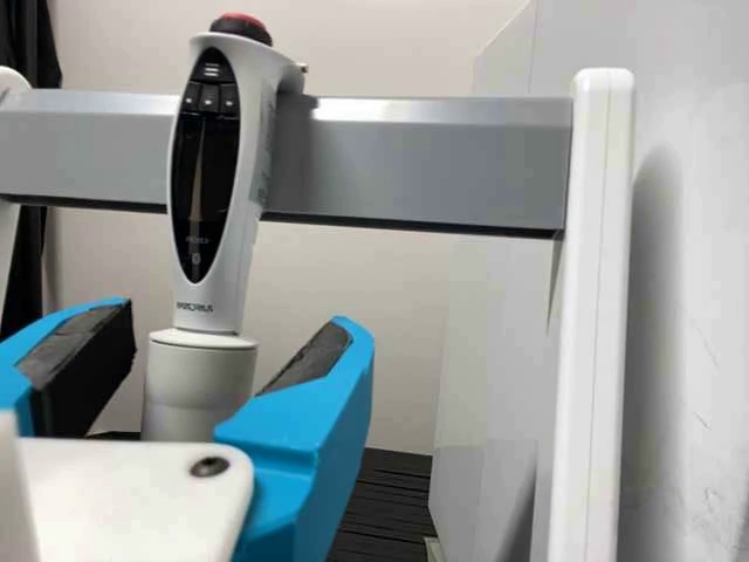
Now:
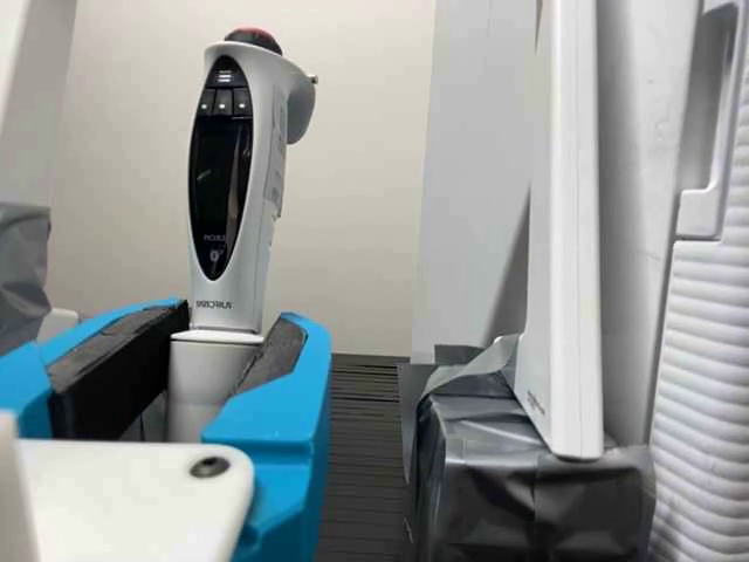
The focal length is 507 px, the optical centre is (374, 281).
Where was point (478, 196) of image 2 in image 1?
[498, 381]
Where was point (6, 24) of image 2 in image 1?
out of view
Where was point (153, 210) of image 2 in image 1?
hidden
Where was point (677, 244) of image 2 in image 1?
out of view
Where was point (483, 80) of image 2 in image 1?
[508, 246]
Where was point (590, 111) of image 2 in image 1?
[608, 485]
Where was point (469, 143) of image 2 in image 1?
[492, 308]
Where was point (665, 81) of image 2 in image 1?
[722, 440]
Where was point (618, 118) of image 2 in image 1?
[658, 437]
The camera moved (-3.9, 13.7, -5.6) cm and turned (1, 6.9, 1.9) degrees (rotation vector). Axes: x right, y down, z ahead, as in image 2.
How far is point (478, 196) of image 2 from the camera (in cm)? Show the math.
Match in image 1: (498, 381)
Lens distortion: small
Corrected for the turn = (498, 381) rotated by (-1, -6.9, -1.9) degrees = (438, 385)
Shift in y = 385 - 196 = 189 px
Pixels from centre = 385 - 281 = 104 px
Depth = (focal length × move down - pixels from centre × move ahead) / shift = (507 × 13.7 - 104 × (-5.6)) / 189 = (6945.9 - (-582.4)) / 189 = 7528.3 / 189 = 39.8 cm
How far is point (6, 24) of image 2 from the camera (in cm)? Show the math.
Match in image 1: out of view, so can't triangulate
Depth ≈ 23.6 cm
